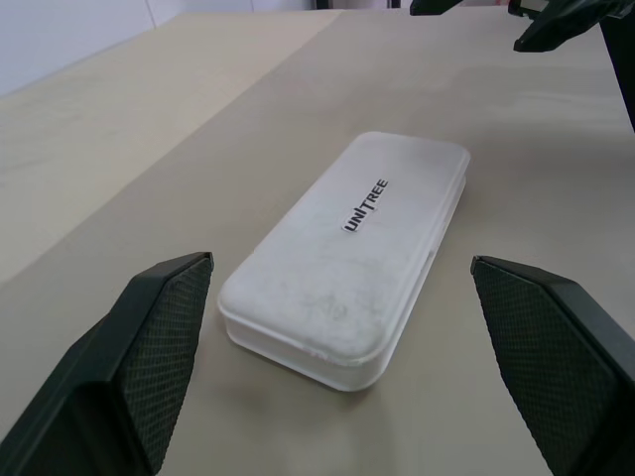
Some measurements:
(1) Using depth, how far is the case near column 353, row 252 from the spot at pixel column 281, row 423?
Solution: 0.088 meters
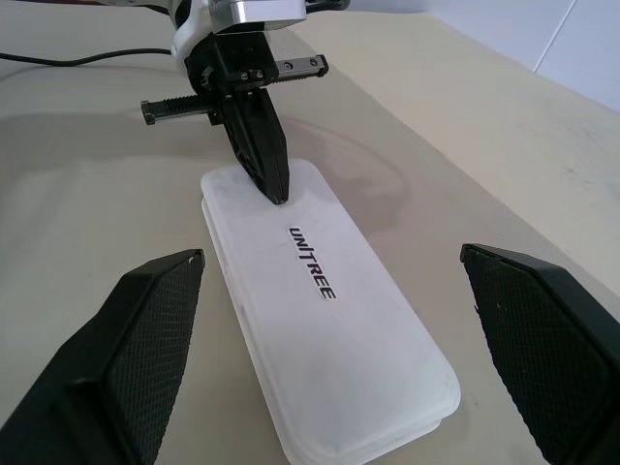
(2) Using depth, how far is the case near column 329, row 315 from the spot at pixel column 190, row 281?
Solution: 0.118 meters
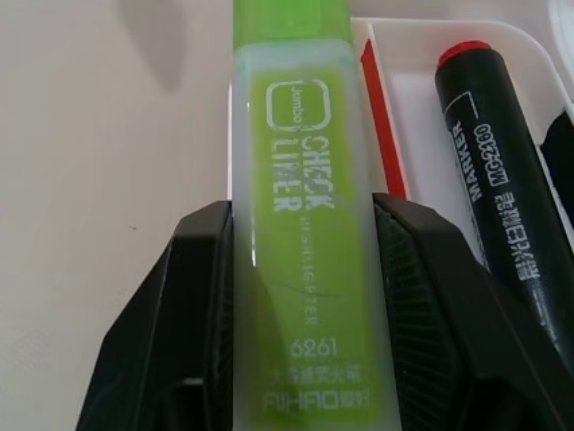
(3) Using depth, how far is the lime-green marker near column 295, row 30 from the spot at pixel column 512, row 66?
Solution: 0.083 meters
